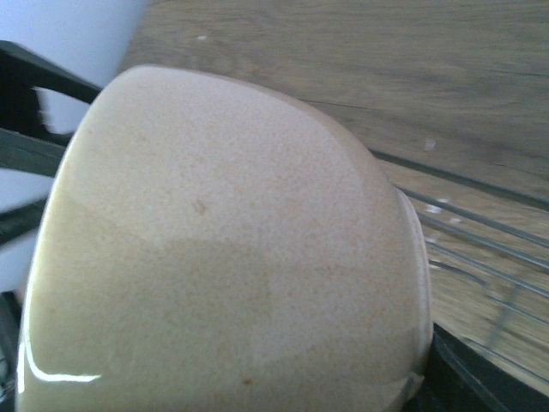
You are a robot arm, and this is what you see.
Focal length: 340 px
- Report the depth value at point (334, 24). Measure in millimeters.
- 367 mm.
- Say the depth of point (461, 81). Measure in millimeters.
- 276 mm.
- Is point (349, 116) more than 630 mm from where the picture was taken? Yes or no?
- No.
